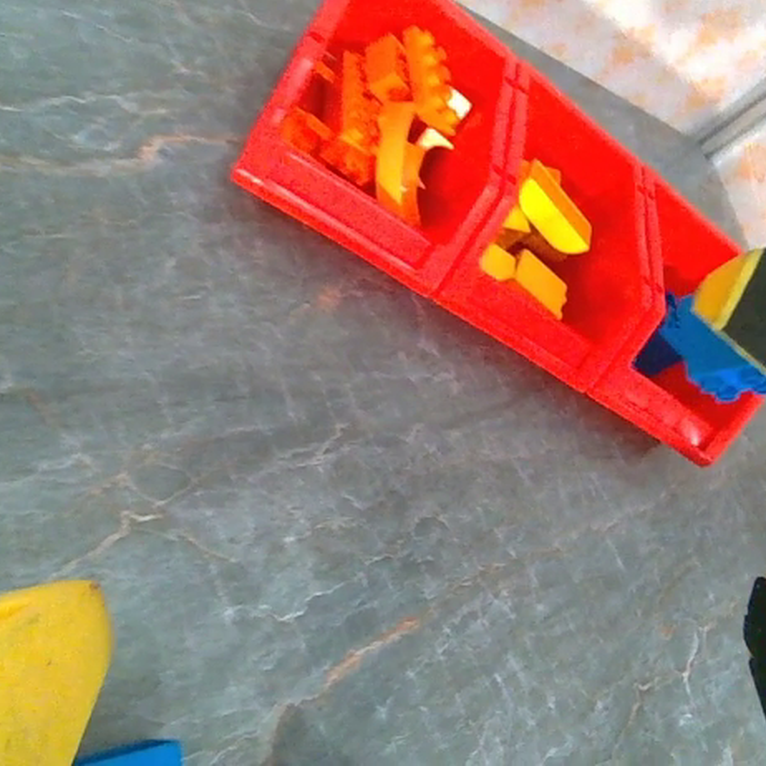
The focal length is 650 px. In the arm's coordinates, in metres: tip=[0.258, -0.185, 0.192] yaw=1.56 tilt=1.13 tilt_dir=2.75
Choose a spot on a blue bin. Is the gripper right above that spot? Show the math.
Blue bin: at (705, 426)
Going straight down, the gripper lands at: (101, 694)
Error right in the picture ≈ 0.333 m
Error up in the picture ≈ 0.174 m
Picture right, in the arm's axes = (cos(yaw), sin(yaw)) = (cos(1.56), sin(1.56)) = (0.011, 1.000)
Picture up, in the arm's axes = (-sin(yaw), cos(yaw)) = (-1.000, 0.011)
Move = error right · picture right + error up · picture up = 0.333 · (0.011, 1.000) + 0.174 · (-1.000, 0.011) = (-0.170, 0.335) m
Goal = tip + move = (0.258, -0.185) + (-0.170, 0.335) = (0.088, 0.150) m
Length of the move = √((-0.170)² + 0.335²) = 0.376 m
Lined up (within 0.02 m)? 0.376 ≥ 0.02, so no
